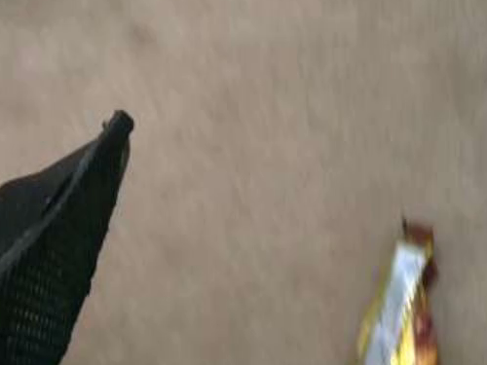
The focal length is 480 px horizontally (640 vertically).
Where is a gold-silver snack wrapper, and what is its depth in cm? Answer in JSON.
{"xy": [398, 344], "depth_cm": 34.5}
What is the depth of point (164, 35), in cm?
59.4
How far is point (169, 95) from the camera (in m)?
0.535
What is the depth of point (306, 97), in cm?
51.8
